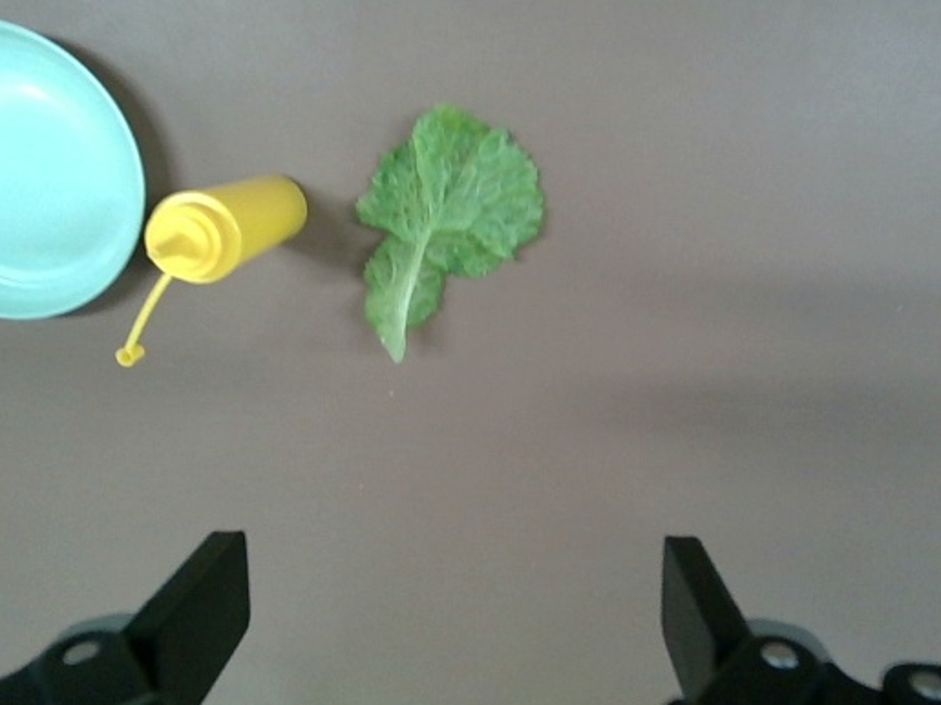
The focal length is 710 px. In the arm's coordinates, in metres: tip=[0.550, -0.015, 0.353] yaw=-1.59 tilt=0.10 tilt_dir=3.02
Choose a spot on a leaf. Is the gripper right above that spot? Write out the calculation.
Leaf: at (457, 199)
Where the gripper would land: (493, 272)
Error right in the picture ≈ -0.023 m
Error up in the picture ≈ 0.055 m
Picture right, in the arm's axes = (cos(yaw), sin(yaw)) = (cos(-1.59), sin(-1.59)) = (-0.019, -1.000)
Picture up, in the arm's axes = (-sin(yaw), cos(yaw)) = (1.000, -0.019)
Move = error right × picture right + error up × picture up = -0.023 × (-0.019, -1.000) + 0.055 × (1.000, -0.019) = (0.055, 0.022) m
Target = tip + move = (0.550, -0.015) + (0.055, 0.022) = (0.605, 0.007) m
Distance to move = √(0.055² + 0.022²) = 0.059 m
Lined up (within 0.02 m)? 0.059 ≥ 0.02, so no
